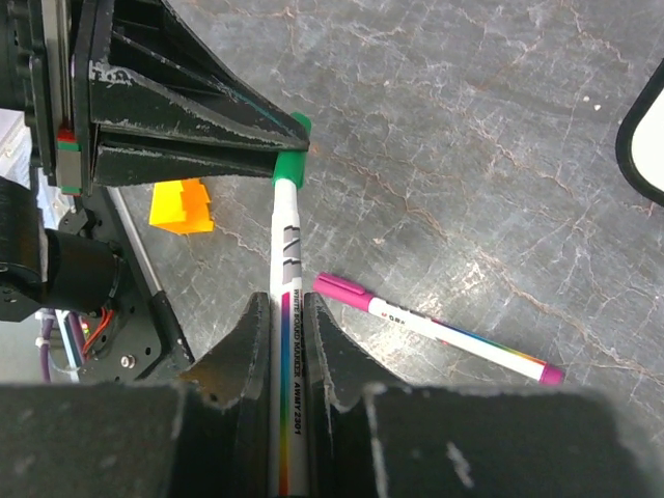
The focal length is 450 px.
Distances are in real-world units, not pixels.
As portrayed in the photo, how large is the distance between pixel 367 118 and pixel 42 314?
1.177ft

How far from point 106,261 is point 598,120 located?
1.143ft

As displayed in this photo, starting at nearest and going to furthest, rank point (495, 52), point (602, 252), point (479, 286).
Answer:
point (602, 252) < point (479, 286) < point (495, 52)

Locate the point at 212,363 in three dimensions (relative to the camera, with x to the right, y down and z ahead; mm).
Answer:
(-23, 22, 86)

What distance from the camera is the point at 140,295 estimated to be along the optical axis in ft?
1.149

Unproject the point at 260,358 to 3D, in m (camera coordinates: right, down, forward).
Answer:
(-0.014, 0.022, 0.090)

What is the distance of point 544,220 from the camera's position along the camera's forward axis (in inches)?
9.39

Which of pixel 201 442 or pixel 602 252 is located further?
pixel 602 252

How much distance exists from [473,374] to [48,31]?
0.232m

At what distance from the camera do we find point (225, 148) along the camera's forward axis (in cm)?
17.3

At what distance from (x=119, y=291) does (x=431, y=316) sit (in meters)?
0.255

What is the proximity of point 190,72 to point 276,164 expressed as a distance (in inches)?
1.88

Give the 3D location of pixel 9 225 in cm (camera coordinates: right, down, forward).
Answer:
(-20.8, -1.5, 27.1)

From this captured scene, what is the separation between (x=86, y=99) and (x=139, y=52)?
2.9cm

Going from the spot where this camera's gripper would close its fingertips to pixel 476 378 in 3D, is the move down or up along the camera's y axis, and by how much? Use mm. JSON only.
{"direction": "down", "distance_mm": 49}

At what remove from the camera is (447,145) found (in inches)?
10.66

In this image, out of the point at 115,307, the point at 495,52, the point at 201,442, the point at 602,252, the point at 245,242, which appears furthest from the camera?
the point at 115,307

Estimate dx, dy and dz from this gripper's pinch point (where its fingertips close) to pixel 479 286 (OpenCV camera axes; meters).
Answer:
(0.092, 0.002, 0.097)

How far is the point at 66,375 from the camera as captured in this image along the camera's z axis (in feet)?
1.253

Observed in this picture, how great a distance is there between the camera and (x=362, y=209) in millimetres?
288

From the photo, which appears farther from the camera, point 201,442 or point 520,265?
point 520,265

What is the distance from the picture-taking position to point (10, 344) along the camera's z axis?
43.9 centimetres

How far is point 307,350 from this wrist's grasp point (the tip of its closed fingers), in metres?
0.053

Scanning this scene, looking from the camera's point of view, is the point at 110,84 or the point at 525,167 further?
the point at 525,167

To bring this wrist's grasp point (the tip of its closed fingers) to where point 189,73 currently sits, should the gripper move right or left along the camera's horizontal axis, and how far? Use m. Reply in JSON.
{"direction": "left", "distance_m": 0.041}

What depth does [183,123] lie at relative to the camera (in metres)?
0.155

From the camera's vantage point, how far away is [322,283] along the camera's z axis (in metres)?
0.277
